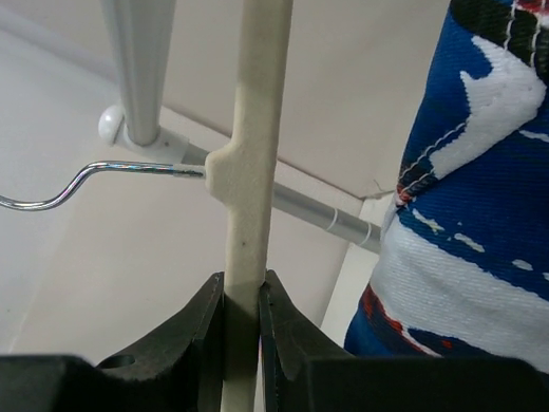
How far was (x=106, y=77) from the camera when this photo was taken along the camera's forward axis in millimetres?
836

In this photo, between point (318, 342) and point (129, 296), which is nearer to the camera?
point (318, 342)

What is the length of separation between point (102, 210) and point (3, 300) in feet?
0.86

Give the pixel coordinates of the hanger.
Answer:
(259, 123)

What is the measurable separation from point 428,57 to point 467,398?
0.47m

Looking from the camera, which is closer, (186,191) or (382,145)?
(382,145)

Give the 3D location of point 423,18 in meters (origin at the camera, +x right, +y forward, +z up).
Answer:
(0.138, 0.395, 0.173)

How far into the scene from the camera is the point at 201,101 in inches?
30.57

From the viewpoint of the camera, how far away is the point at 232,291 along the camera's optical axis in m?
0.12

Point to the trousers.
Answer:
[489, 229]

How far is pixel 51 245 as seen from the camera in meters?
0.81

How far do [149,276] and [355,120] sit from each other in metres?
0.52

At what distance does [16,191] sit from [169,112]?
1.125 ft

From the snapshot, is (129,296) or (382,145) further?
(129,296)

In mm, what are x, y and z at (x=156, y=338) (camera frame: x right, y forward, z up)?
(-24, 82, -27)

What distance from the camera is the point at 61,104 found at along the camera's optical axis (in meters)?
0.82

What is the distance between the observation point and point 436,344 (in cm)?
14.0

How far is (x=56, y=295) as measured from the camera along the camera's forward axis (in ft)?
2.68

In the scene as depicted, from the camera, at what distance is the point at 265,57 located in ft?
0.34
